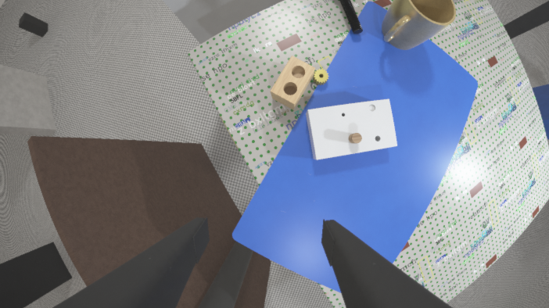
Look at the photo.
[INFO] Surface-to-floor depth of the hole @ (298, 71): 13 millimeters
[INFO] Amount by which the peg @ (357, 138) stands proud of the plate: 21 millimeters
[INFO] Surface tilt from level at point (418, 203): 0°
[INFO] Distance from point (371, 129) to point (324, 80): 111 millimeters
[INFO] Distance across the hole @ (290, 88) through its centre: 21 millimeters
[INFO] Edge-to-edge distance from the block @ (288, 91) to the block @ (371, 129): 21 millimeters
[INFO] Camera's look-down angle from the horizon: 87°
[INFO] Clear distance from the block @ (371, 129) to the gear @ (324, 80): 45 millimeters
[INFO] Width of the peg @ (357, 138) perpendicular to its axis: 15 millimeters
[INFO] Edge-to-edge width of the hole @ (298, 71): 21 millimeters
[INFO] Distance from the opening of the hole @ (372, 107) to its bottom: 3 millimeters
